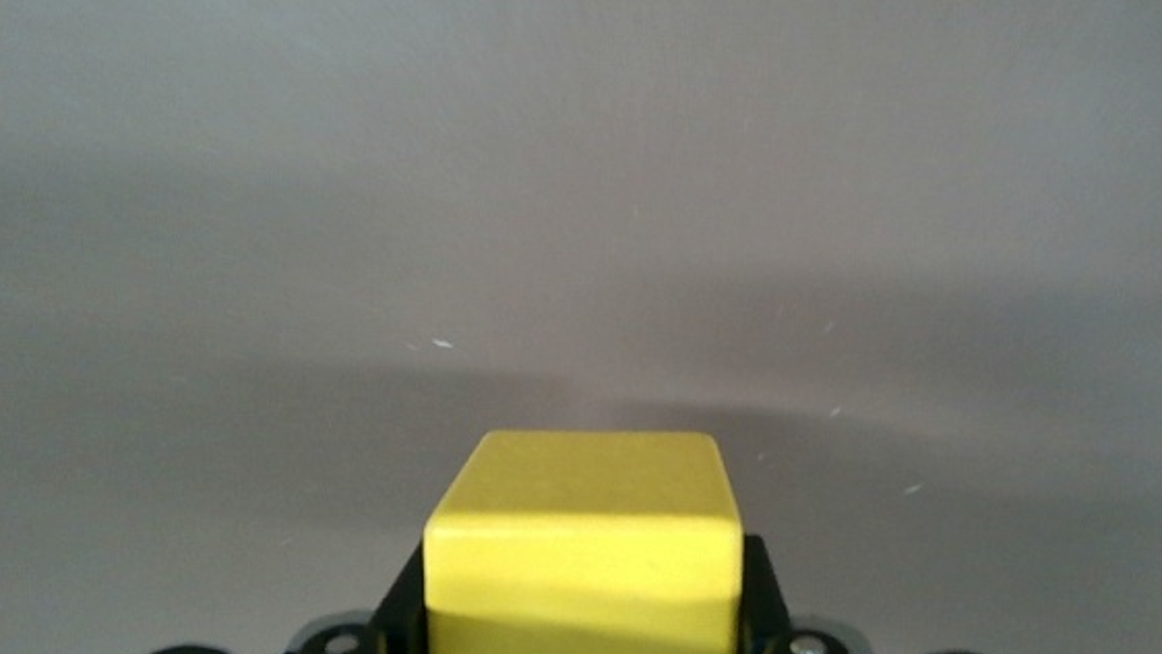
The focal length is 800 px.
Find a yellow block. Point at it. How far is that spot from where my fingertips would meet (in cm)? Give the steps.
Where the fingertips would meet: pixel (599, 578), depth ≈ 16.4 cm
Yellow block: pixel (586, 551), depth ≈ 12.9 cm
Forward = object depth - fingertip depth = 12.9 - 16.4 = -3.5 cm
Right of the fingertips ≈ 0.0 cm
Down from the fingertips ≈ -1.7 cm
Total distance = √(forward² + right² + down²) = √((-3.5)² + 0.0² + (-1.7)²) = 3.9 cm
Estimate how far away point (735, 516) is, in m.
0.135
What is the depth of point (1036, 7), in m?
0.220
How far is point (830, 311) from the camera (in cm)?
23.8
